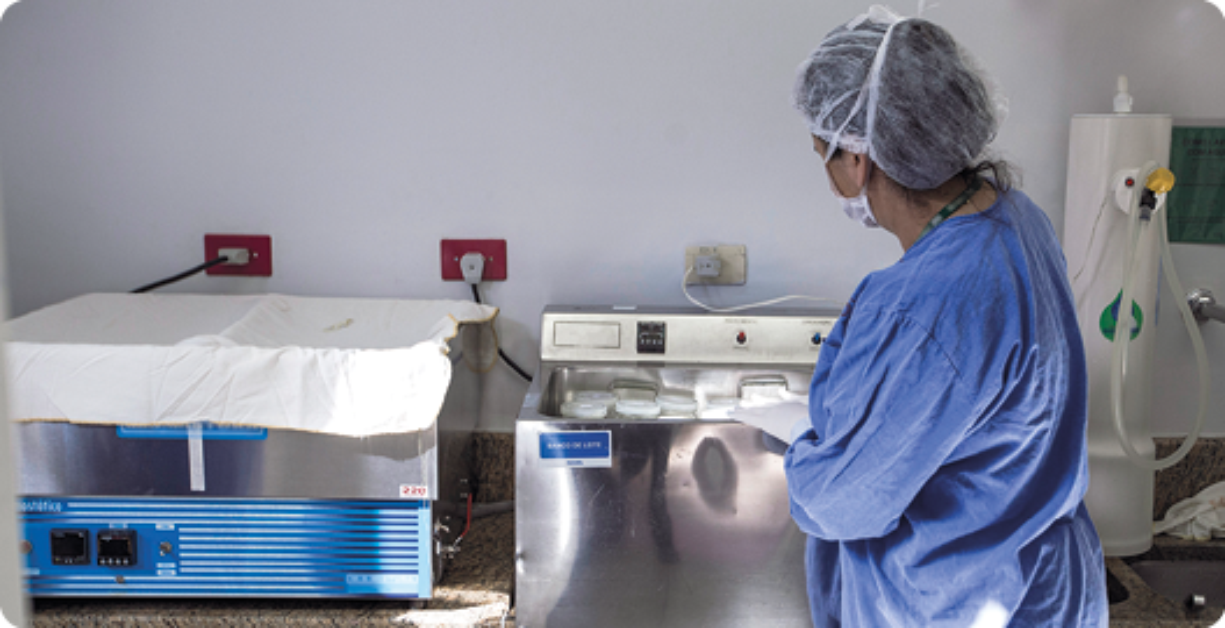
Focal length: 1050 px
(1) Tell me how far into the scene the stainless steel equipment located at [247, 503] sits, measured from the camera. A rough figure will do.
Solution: 146 centimetres
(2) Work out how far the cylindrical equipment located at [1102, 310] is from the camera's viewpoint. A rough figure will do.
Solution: 171 centimetres
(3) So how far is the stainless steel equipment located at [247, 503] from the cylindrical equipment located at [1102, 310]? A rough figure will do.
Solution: 135 centimetres
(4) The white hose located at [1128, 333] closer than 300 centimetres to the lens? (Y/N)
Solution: Y
